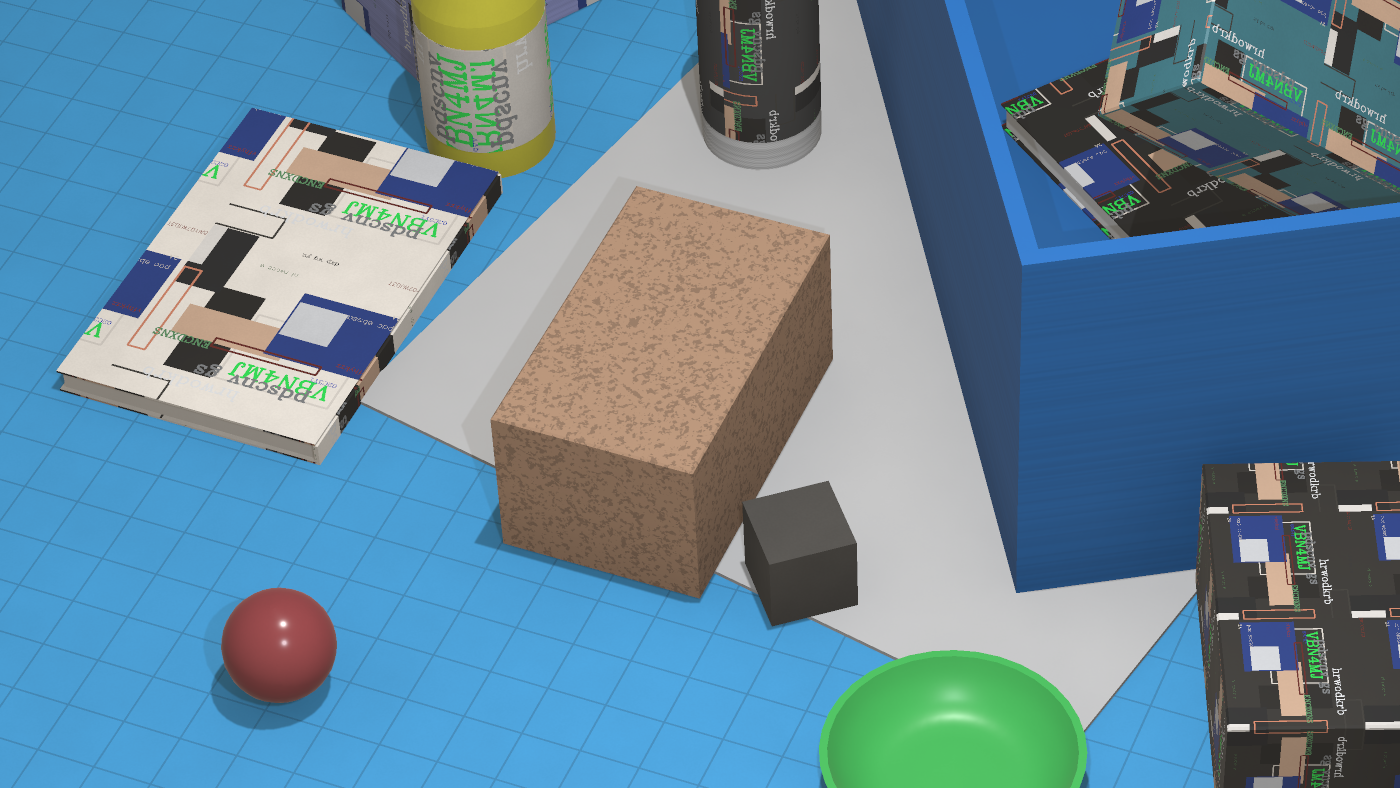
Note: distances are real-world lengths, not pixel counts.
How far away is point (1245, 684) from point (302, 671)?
0.345 metres

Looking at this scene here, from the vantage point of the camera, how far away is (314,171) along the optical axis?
1806 mm

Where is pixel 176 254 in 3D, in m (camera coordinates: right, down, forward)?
(-0.215, -0.057, 1.773)

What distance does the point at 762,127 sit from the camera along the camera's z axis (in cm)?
179.3

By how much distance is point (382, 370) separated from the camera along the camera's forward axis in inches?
68.24

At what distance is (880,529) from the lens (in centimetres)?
166.0

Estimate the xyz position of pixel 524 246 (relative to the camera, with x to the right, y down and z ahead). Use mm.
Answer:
(-72, -61, 1782)

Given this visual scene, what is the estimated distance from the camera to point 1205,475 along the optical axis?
158.5 centimetres

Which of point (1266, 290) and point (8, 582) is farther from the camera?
point (8, 582)

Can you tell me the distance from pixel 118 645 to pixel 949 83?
38.0 cm

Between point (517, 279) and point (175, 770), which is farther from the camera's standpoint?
point (517, 279)

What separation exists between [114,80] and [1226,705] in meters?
0.619

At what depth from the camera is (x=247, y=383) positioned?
1.717 m

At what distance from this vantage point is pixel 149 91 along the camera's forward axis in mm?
1864

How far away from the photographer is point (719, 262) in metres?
1.669

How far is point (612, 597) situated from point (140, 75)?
1.238ft

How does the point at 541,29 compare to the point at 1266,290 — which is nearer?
the point at 1266,290
